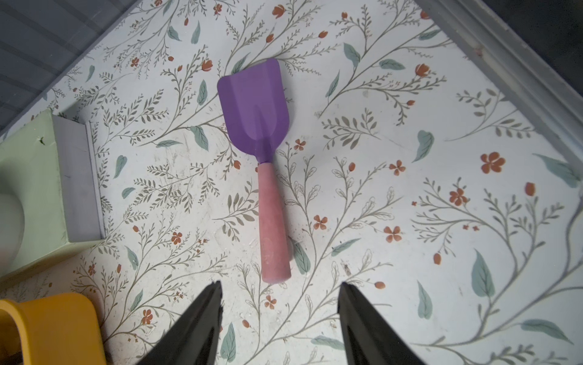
distance from camera to the pink handle? Answer: 16.9 centimetres or so.
Before I do anything, I need to know how wide the pink handle is. Answer: About 2.3 centimetres, judging by the image.
How far is it from the pink handle at column 276, row 272 over to the pointed purple trowel at column 252, row 96? Answer: I'd say 16.4 centimetres.
Estimate the camera's range to the pointed purple trowel. Answer: Close to 21.8 centimetres.
